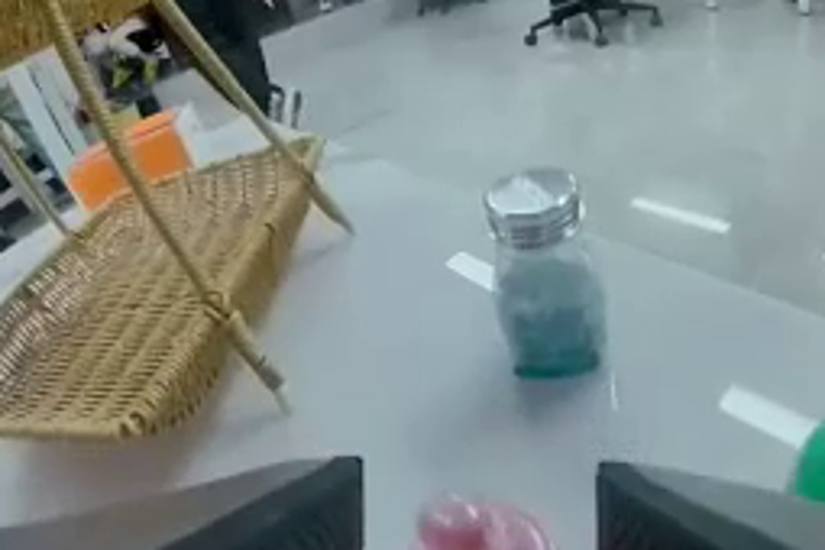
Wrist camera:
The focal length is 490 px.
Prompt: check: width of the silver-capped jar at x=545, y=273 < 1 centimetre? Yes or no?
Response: no

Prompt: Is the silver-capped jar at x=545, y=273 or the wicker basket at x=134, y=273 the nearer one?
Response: silver-capped jar

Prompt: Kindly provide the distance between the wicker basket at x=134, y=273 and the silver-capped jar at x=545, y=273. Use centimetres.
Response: 31.1

